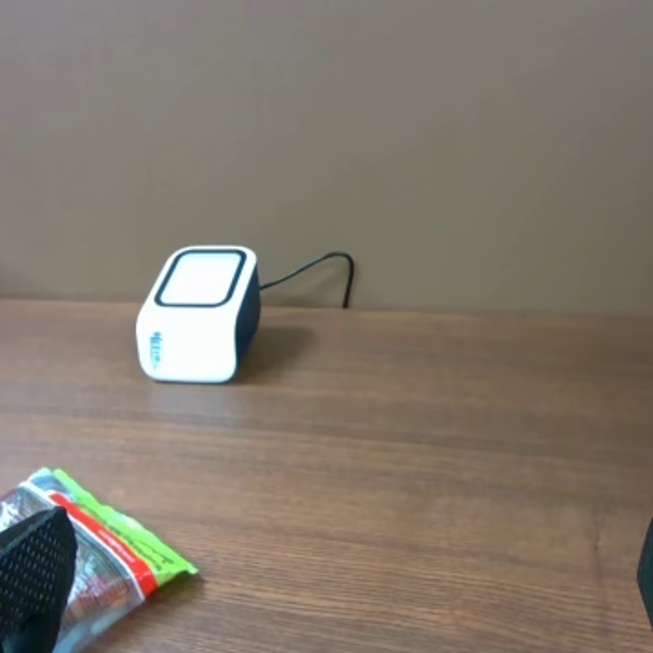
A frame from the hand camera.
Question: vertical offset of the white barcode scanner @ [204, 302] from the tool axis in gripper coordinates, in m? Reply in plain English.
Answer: The TCP, moving up or down in gripper coordinates to center on the white barcode scanner @ [204, 302], needs to go 0.122 metres down.

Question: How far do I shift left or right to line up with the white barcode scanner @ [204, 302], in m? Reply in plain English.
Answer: Compared with the fingertips, the white barcode scanner @ [204, 302] sits off to the side by 0.135 metres to the left.

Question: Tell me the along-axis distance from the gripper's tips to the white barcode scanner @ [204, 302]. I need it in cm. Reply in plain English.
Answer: For the fingertips to be even with the white barcode scanner @ [204, 302], the arm must advance 39.8 centimetres.

